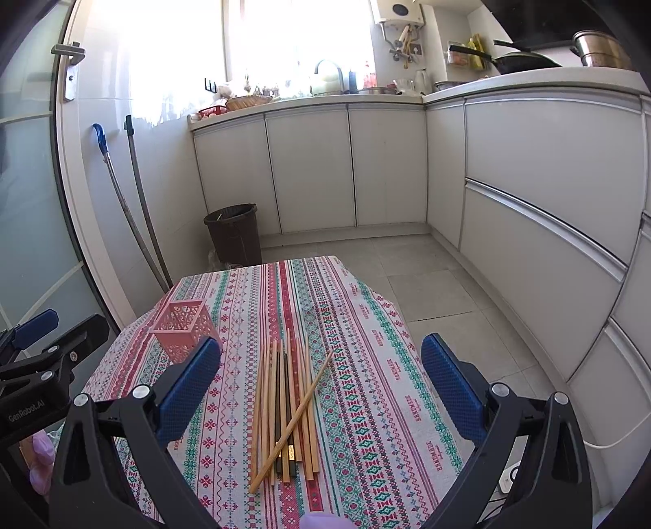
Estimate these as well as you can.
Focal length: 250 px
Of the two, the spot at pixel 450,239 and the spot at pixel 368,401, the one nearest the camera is the spot at pixel 368,401.
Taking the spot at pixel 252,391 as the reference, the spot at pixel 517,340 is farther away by 0.287 meters.
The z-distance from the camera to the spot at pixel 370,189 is 1.228 meters.
